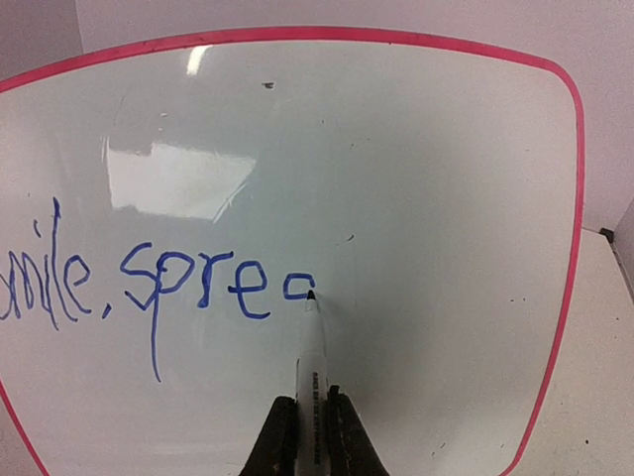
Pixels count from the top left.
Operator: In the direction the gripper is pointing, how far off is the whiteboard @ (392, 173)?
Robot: That'd be 6.9 cm.
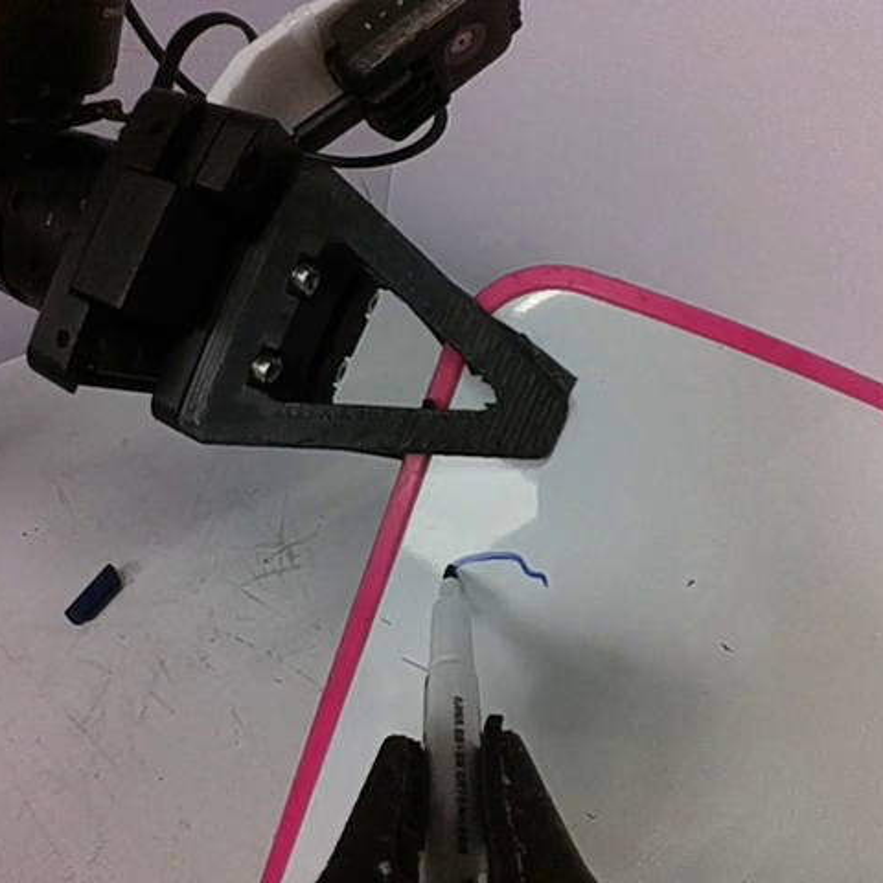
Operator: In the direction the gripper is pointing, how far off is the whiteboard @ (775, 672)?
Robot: That'd be 3.1 cm.
